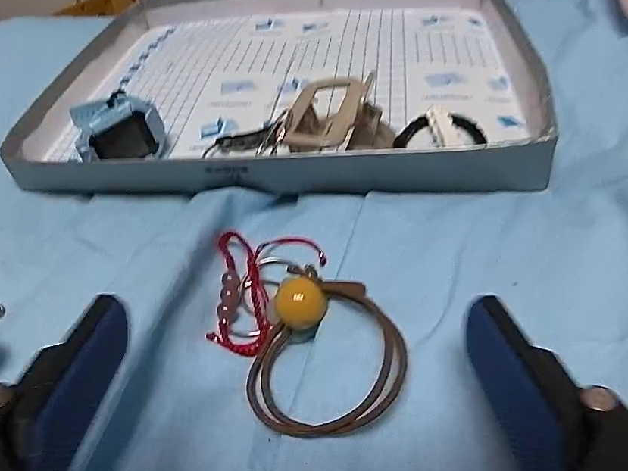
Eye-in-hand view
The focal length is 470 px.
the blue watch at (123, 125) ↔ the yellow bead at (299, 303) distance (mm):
166
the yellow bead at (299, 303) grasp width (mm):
18
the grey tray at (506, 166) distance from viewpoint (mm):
199
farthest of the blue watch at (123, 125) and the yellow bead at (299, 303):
blue watch
